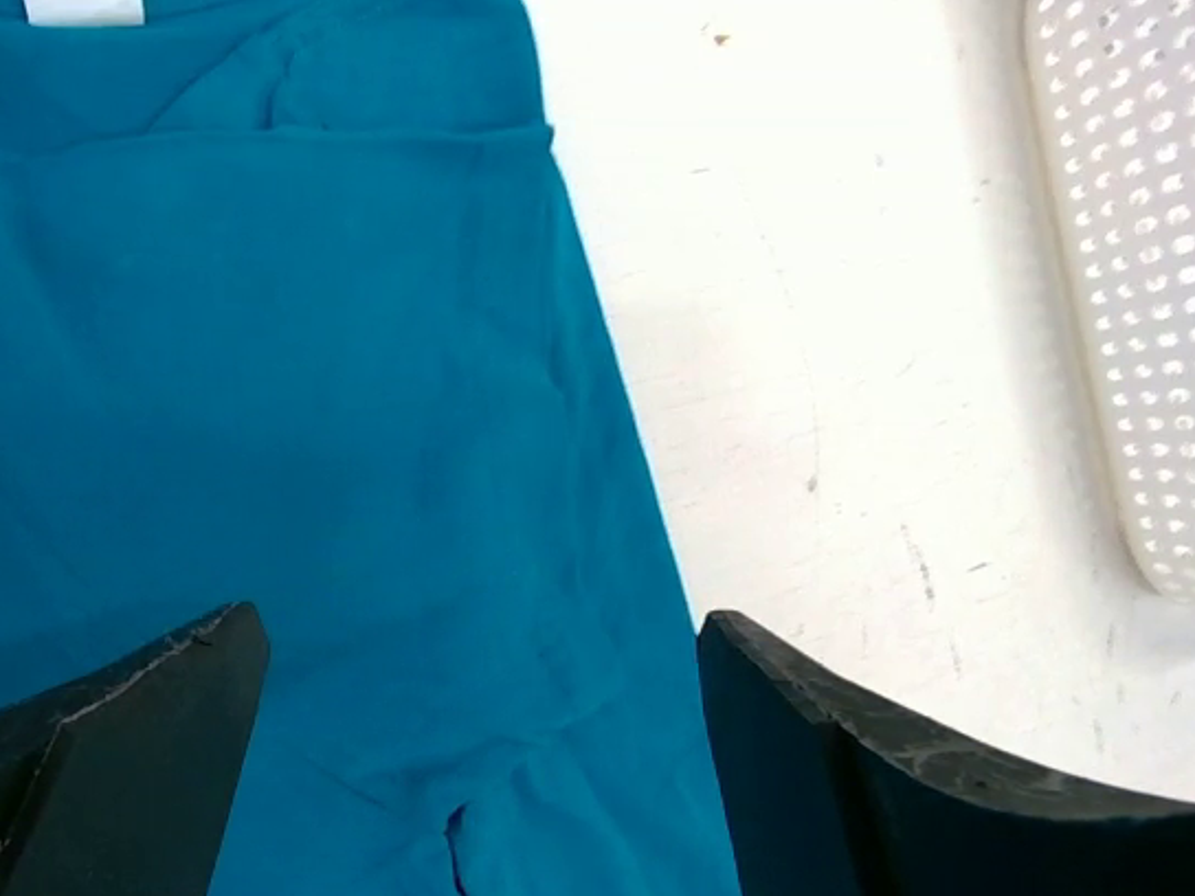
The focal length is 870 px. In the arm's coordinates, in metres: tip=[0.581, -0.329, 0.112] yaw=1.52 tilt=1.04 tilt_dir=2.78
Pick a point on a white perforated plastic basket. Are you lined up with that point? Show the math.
White perforated plastic basket: at (1125, 66)
Going straight down, the gripper lands at: (341, 619)
Offset right in the image ≈ 0.286 m
Offset up in the image ≈ 0.207 m
Image right, in the arm's axes = (cos(yaw), sin(yaw)) = (cos(1.52), sin(1.52)) = (0.051, 0.999)
Image up, in the arm's axes = (-sin(yaw), cos(yaw)) = (-0.999, 0.051)
Move = offset right × image right + offset up × image up = 0.286 × (0.051, 0.999) + 0.207 × (-0.999, 0.051) = (-0.192, 0.296) m
Target = tip + move = (0.581, -0.329) + (-0.192, 0.296) = (0.389, -0.033) m
Distance to move = √((-0.192)² + 0.296²) = 0.353 m
Lined up (within 0.02 m)? 0.353 ≥ 0.02, so no
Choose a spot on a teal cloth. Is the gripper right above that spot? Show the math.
Teal cloth: at (207, 301)
Going straight down, the gripper lands at: (341, 619)
Offset right in the image ≈ -0.036 m
Offset up in the image ≈ 0.076 m
Image right, in the arm's axes = (cos(yaw), sin(yaw)) = (cos(1.52), sin(1.52)) = (0.051, 0.999)
Image up, in the arm's axes = (-sin(yaw), cos(yaw)) = (-0.999, 0.051)
Move = offset right × image right + offset up × image up = -0.036 × (0.051, 0.999) + 0.076 × (-0.999, 0.051) = (-0.078, -0.032) m
Target = tip + move = (0.581, -0.329) + (-0.078, -0.032) = (0.503, -0.361) m
Distance to move = √((-0.078)² + (-0.032)²) = 0.084 m
Lined up (within 0.02 m)? 0.084 ≥ 0.02, so no
